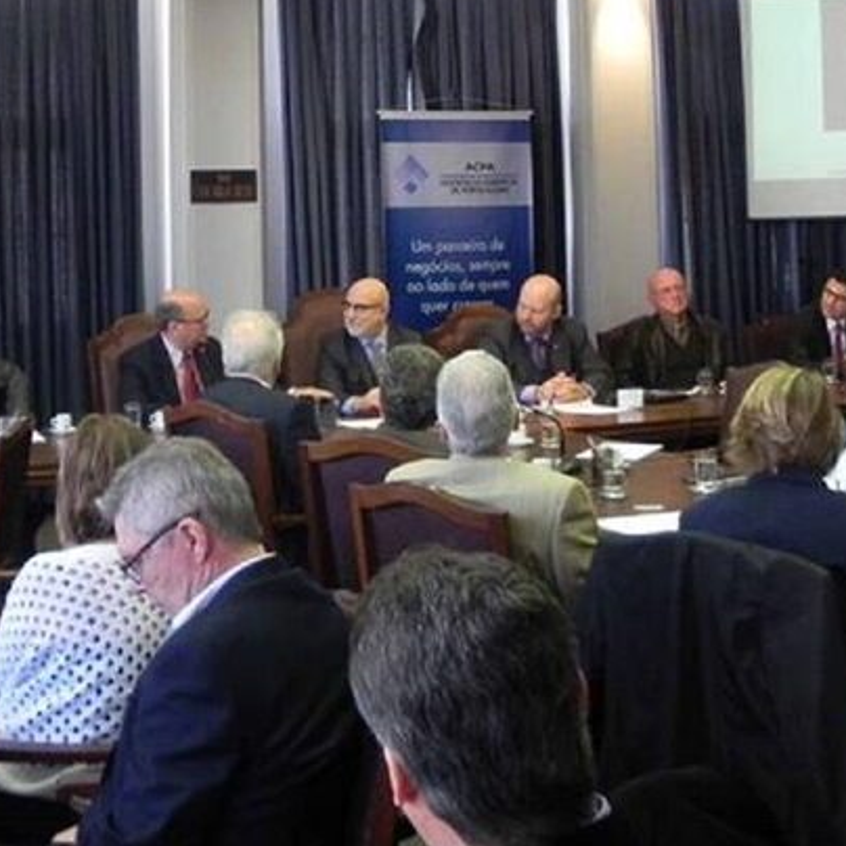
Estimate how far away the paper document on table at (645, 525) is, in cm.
409.4
